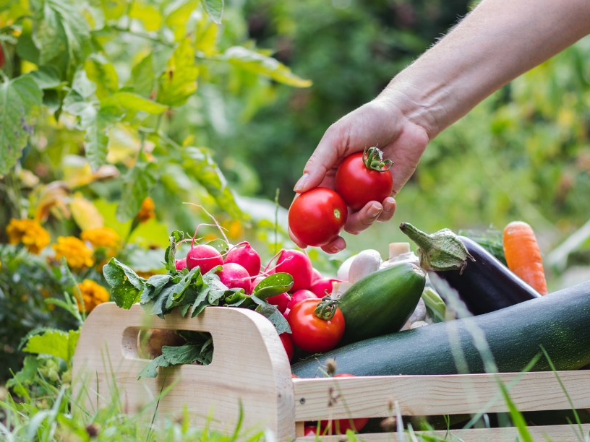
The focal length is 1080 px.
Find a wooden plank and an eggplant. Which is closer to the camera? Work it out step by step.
Wooden plank: at (476, 393), depth ≈ 83.9 cm
Eggplant: at (467, 271), depth ≈ 94.8 cm
Comparison: 83.9 < 94.8
Answer: wooden plank
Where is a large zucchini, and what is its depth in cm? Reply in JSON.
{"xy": [515, 334], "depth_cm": 88.3}
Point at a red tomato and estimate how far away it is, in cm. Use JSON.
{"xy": [364, 178], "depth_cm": 91.9}
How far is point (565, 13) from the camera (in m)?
0.940
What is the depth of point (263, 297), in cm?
86.6
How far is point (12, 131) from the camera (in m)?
0.979
